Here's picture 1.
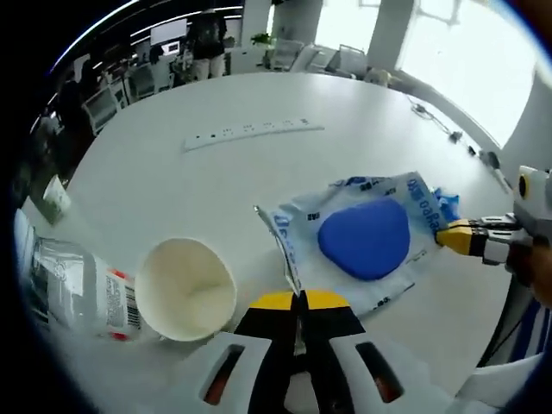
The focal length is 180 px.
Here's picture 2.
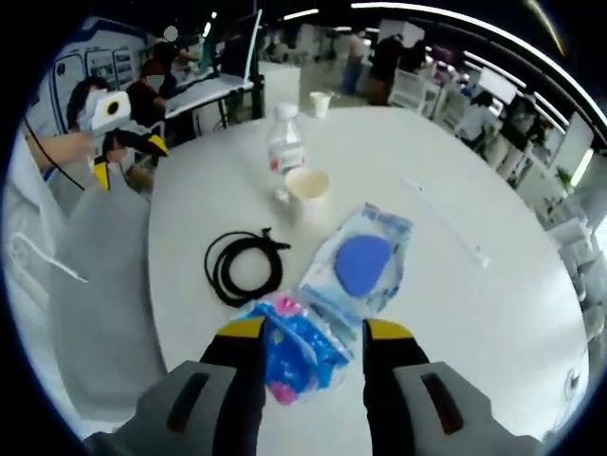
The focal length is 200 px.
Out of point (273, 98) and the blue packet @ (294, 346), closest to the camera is the blue packet @ (294, 346).
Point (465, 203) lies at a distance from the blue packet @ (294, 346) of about 52.0 centimeters.
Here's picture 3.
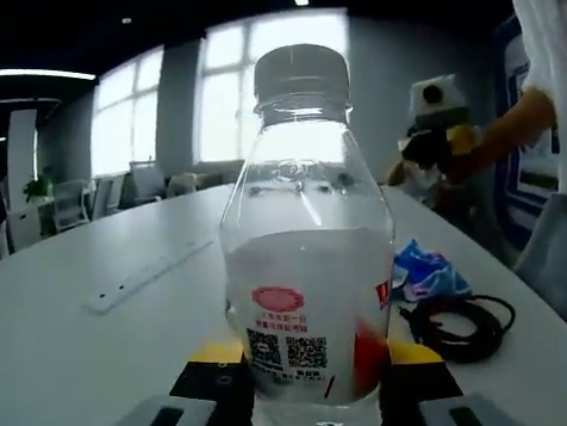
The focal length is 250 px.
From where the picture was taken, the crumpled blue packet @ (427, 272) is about 28.0 centimeters away.
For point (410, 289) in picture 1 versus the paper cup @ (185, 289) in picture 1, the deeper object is point (410, 289) in picture 1.
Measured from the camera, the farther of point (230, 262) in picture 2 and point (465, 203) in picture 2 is point (465, 203) in picture 2.
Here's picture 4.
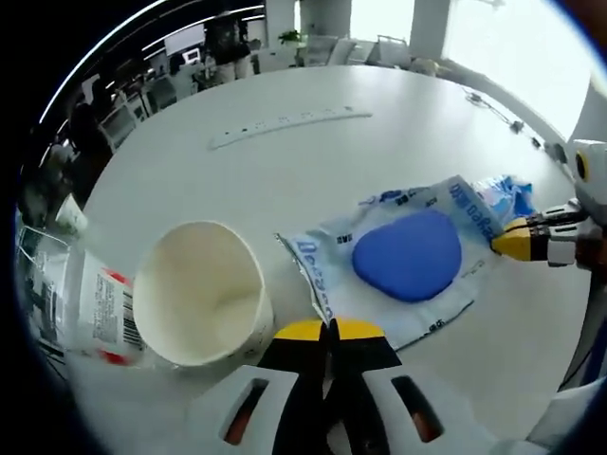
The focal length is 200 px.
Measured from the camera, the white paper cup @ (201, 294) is 11.8 centimeters away.
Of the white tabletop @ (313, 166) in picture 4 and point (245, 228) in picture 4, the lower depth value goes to point (245, 228) in picture 4.
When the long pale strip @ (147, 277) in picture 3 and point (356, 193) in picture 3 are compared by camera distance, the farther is the long pale strip @ (147, 277) in picture 3.
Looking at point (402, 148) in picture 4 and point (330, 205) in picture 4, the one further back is point (402, 148) in picture 4.
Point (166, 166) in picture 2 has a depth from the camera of 43.8 centimeters.
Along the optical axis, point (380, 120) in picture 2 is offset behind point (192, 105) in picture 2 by 29.1 centimeters.
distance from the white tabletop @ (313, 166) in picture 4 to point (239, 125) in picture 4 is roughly 19.8 centimeters
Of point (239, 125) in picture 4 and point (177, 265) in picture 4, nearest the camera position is point (177, 265) in picture 4.
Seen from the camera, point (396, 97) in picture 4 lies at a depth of 40.5 centimeters.
